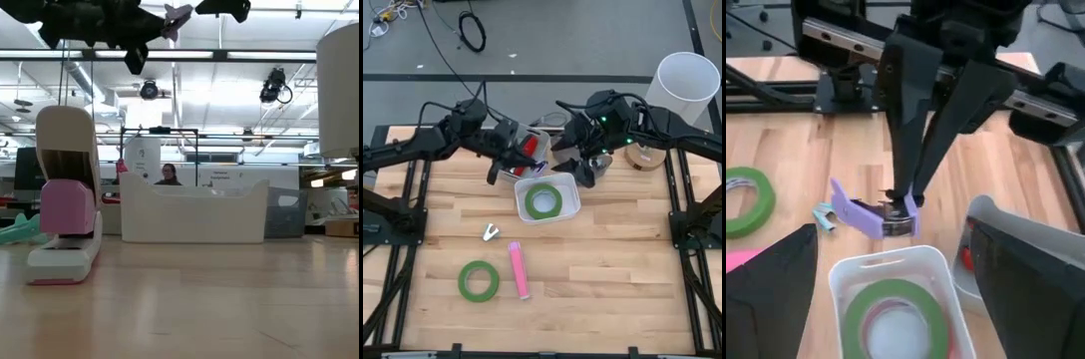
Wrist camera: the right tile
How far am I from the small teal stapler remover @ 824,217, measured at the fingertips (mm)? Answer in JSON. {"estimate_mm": 392}
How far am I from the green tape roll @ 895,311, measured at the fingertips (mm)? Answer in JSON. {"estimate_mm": 335}
